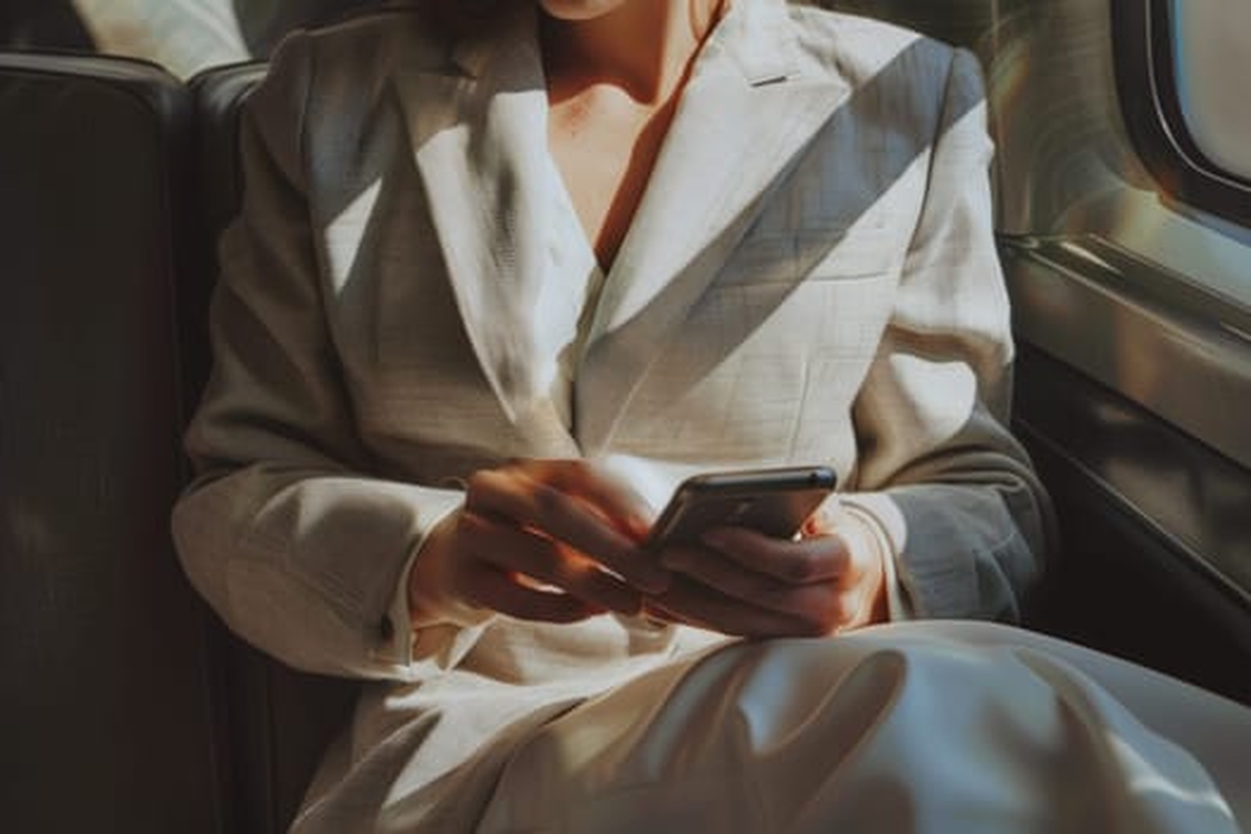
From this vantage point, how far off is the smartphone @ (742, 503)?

185.0 centimetres.

